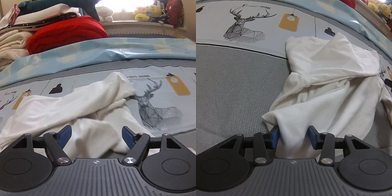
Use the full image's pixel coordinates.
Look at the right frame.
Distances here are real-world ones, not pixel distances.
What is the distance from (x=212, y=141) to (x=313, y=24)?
0.454m

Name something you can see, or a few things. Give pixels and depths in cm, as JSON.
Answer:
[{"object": "crumpled white garment", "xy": [329, 84], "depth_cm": 19.9}]

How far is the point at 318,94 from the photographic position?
0.191 metres

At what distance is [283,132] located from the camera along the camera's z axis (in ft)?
0.440

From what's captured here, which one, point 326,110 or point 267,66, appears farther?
point 267,66

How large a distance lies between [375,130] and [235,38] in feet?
1.517

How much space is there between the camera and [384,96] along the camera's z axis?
30.3 centimetres

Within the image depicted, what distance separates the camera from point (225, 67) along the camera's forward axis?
0.194 meters

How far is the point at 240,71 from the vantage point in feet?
0.664

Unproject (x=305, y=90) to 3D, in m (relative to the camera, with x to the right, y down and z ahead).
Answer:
(0.019, -0.013, 0.193)

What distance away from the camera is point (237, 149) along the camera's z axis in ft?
0.213

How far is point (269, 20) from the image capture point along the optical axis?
11.12 inches

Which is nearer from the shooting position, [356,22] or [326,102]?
[326,102]

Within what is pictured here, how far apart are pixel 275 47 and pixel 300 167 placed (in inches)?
10.07

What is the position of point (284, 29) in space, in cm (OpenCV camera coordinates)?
(-2.9, -20.0, 28.4)

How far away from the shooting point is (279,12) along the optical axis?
0.317 meters

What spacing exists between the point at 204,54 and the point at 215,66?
0.058 meters

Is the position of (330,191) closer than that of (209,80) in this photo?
Yes
